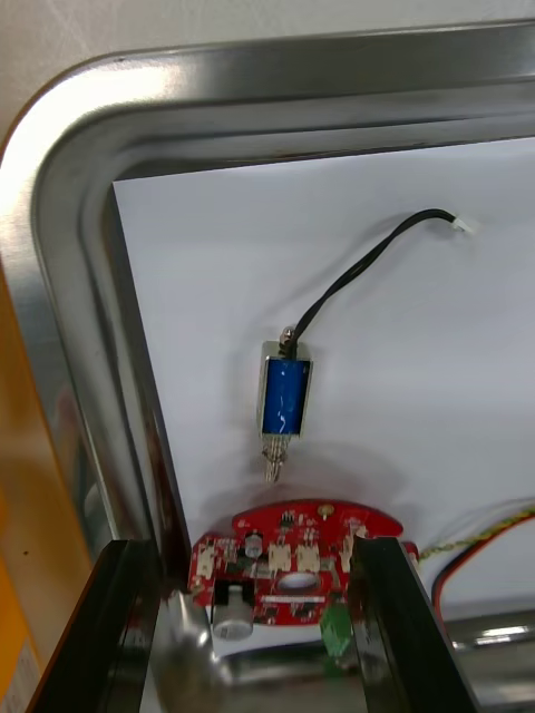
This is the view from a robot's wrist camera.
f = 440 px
Comparing pixel (166, 101) with pixel (451, 485), the object at greater depth is pixel (451, 485).
In this image, the depth of pixel (225, 479) is roughly 6.6 inches.
From the viewpoint of this photo, pixel (215, 101) is 3.8 inches away.
Between pixel (168, 39) and pixel (488, 216), the one that lies farther from the camera is pixel (488, 216).
In camera coordinates, pixel (250, 222) has a depth of 5.2 inches.
